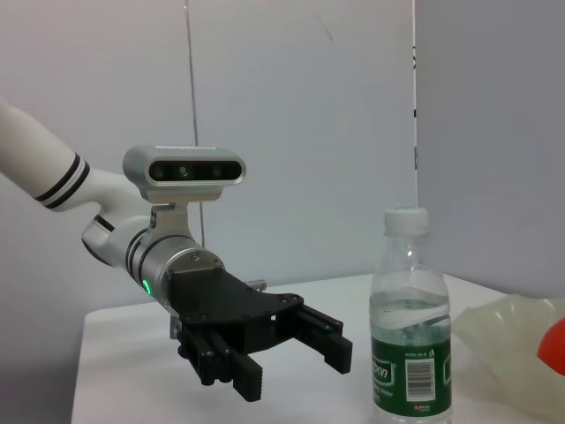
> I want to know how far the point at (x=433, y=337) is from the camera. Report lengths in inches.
15 in
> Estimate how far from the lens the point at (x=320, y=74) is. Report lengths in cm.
91 cm
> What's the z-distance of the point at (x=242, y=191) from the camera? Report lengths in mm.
892 mm
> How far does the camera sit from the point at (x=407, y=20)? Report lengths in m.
0.95 m
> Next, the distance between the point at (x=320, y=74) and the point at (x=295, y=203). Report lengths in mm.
224 mm
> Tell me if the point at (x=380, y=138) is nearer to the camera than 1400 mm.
yep
